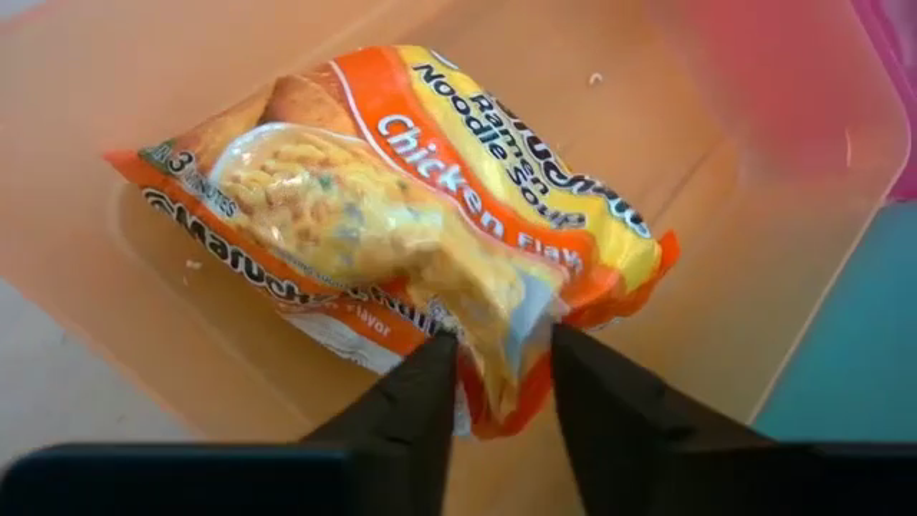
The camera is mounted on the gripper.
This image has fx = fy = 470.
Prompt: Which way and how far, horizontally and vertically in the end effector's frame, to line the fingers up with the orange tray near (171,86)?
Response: 10cm left and 6cm up

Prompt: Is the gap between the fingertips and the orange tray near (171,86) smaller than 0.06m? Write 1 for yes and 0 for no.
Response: 0

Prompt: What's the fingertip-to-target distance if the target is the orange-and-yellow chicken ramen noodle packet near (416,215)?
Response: 4cm

